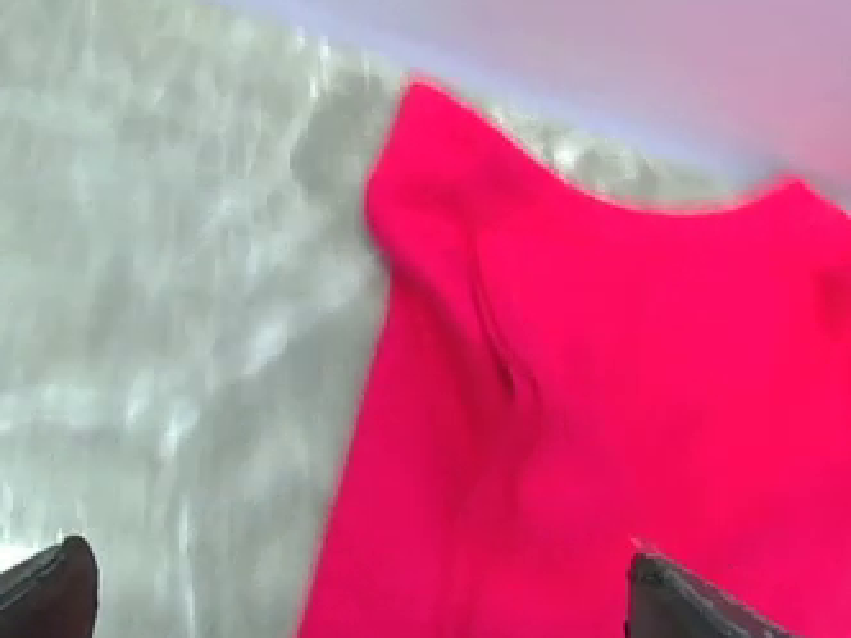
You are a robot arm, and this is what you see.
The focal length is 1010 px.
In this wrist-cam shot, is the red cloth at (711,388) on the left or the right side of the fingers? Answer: right
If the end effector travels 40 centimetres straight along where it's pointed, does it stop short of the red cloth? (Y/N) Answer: N
